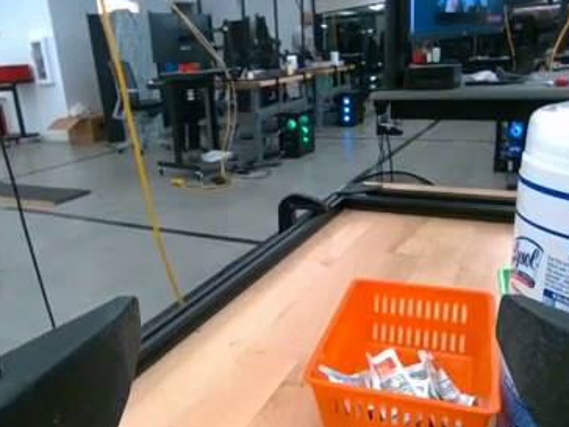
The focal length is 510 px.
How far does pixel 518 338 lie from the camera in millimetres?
100

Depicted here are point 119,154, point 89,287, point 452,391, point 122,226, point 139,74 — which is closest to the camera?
point 452,391

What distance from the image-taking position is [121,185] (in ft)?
11.71

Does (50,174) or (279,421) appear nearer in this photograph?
(279,421)

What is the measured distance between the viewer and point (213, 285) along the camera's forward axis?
530 mm

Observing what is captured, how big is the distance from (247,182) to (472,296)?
3.15 m

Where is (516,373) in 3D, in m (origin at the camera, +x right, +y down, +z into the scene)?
(0.046, 0.032, 0.100)

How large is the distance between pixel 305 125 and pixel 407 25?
328.3cm

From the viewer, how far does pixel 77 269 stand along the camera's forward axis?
7.412ft

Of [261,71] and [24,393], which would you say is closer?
[24,393]

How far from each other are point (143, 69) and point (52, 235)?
164.0 cm

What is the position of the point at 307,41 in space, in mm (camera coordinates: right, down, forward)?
(209, -1630, 4841)

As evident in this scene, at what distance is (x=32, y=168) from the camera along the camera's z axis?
13.659 feet

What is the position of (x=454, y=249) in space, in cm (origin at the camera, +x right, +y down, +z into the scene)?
(20.5, 4.4, 61.8)

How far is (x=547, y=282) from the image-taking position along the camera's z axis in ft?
0.68

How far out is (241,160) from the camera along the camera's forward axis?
3.95 metres

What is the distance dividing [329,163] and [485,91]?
2.91 meters

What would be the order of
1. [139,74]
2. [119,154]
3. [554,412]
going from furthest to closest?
[119,154], [139,74], [554,412]

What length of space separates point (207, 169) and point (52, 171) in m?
1.43

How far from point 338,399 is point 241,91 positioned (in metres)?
3.81

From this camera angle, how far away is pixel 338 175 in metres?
3.47

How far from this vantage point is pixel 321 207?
29.07 inches

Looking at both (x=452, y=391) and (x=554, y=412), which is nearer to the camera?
(x=554, y=412)
